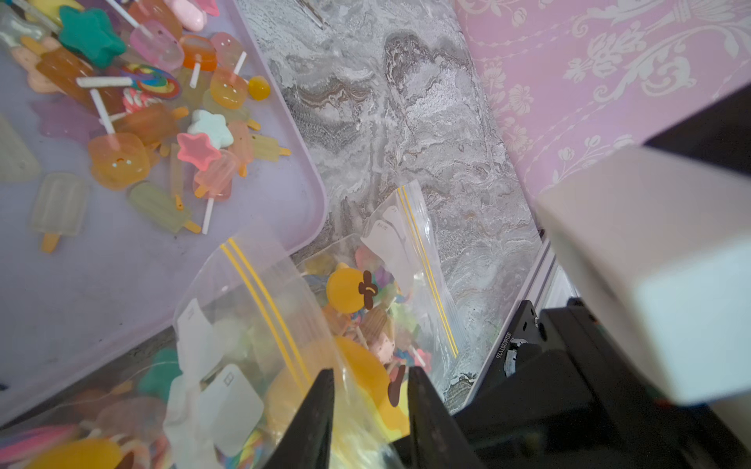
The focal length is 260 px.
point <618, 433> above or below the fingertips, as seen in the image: below
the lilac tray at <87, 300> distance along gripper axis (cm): 3
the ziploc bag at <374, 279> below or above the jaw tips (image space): above
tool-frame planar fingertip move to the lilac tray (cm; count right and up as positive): -13, 1
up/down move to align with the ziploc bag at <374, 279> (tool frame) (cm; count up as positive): -2
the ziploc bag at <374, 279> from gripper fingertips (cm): 9
